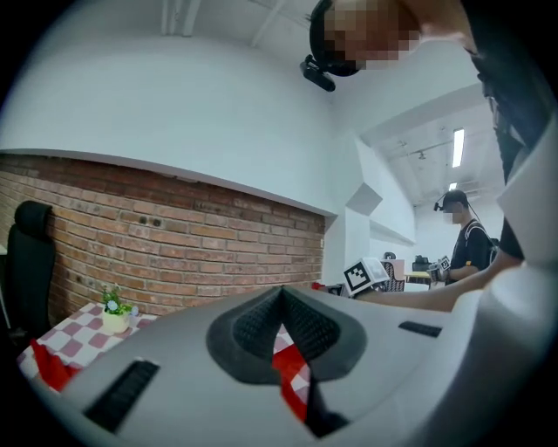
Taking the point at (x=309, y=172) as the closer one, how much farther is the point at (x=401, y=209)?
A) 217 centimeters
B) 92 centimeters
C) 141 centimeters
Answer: C)
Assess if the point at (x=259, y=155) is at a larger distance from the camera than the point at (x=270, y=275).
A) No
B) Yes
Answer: A)
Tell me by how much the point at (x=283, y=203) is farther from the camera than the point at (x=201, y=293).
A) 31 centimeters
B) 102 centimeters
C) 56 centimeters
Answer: A)
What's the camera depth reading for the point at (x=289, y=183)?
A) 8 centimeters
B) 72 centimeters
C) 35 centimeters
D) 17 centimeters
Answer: B)
